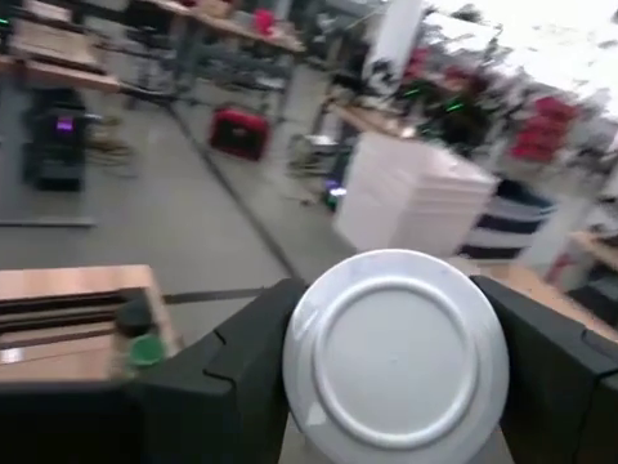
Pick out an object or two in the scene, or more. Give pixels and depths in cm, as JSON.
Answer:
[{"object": "white-lidded jar", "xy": [397, 347], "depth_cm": 7.9}]

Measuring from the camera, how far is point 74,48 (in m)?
2.379

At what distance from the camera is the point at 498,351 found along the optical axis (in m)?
0.078

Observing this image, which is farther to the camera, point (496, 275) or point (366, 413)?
point (496, 275)

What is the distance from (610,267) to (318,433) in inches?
118.74

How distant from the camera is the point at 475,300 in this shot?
0.081 meters

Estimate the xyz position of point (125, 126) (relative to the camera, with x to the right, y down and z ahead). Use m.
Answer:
(-1.667, -0.962, 3.957)

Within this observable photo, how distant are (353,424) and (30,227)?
2664 mm

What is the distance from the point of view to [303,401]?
0.079 m

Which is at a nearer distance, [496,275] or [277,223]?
[496,275]

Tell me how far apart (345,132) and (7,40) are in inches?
92.52

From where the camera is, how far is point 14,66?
1.943 metres

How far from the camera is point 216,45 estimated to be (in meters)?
4.444

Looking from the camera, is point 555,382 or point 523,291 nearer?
point 555,382

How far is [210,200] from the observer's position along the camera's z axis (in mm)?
3175

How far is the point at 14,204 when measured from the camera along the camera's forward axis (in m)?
2.370

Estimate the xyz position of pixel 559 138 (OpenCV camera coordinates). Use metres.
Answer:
(2.468, -0.920, 3.891)

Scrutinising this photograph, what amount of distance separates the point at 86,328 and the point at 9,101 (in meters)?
1.759
